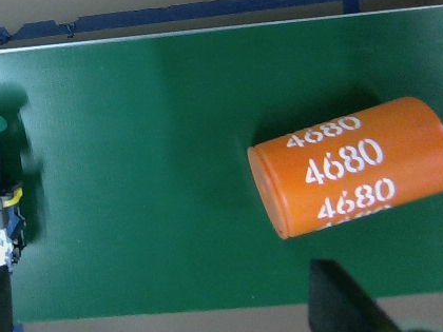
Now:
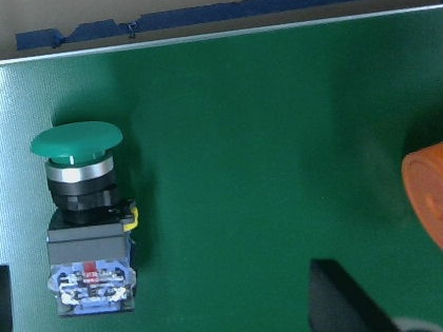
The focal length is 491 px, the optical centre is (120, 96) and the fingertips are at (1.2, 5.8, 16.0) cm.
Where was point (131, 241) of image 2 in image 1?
[19, 216]
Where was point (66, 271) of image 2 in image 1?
out of view
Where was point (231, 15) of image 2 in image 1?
[157, 19]
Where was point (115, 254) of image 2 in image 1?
out of view
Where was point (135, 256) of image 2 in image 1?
[23, 229]
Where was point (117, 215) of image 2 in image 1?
out of view
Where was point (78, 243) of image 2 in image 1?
out of view
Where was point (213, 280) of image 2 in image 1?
[92, 251]
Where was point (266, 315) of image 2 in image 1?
[135, 283]
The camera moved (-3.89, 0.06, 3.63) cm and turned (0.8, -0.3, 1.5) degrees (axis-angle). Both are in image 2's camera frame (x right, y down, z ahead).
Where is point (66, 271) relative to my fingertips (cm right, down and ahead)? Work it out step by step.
In image 1: out of view, so can't triangulate
Estimated depth ≈ 20.3 cm
Right of the camera = (x - centre x) × depth / focal length = (66 - 120) × 20.3 / 491 = -2.2 cm
Down from the camera = (y - centre y) × depth / focal length = (271 - 96) × 20.3 / 491 = 7.2 cm
Offset = (right, down, depth) - fingertips = (-2.2, 7.2, 20.3) - (1.2, 5.8, 16.0) = (-3.4, 1.4, 4.3) cm
Between the fingers? no
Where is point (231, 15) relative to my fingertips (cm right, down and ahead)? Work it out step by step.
In image 1: (157, 19)
Lens distortion: small
With the camera's turn undone = (157, 19) rotated by (-0.8, 0.3, -1.5) degrees = (158, 25)
Disparity in x = 158 - 231 = -73 px
Pixels from centre = 158 - 120 = 38 px
Depth = (focal length × move right - pixels from centre × move ahead) / disparity = (491 × (-3.89) - 38 × 3.63) / (-73) = (-1909.99 - 137.94) / (-73) = -2047.93 / (-73) = 28.1 cm
Right of the camera = (x - centre x) × depth / focal length = (231 - 120) × 28.1 / 491 = 6.4 cm
Down from the camera = (y - centre y) × depth / focal length = (15 - 96) × 28.1 / 491 = -4.6 cm
Offset = (right, down, depth) - fingertips = (6.4, -4.6, 28.1) - (1.2, 5.8, 16.0) = (5.2, -10.4, 12.1) cm
Between the fingers? no
